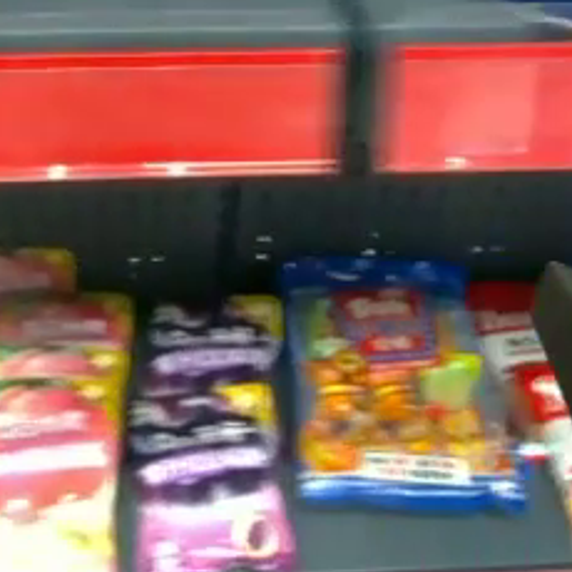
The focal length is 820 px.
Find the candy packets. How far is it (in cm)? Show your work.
Pixel: (192, 448)
Edges: (128, 445), (280, 437)
Apparent size = sqrt((280 - 128)**2 + (445 - 437)**2) = 152 px
Real size ~ 11.6 cm
Depth = focal length * real size / apparent size = 820 * 11.6 / 152 = 62.6 cm
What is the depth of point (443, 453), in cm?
60.2
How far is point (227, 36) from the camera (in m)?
0.26
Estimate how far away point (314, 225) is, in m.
0.70
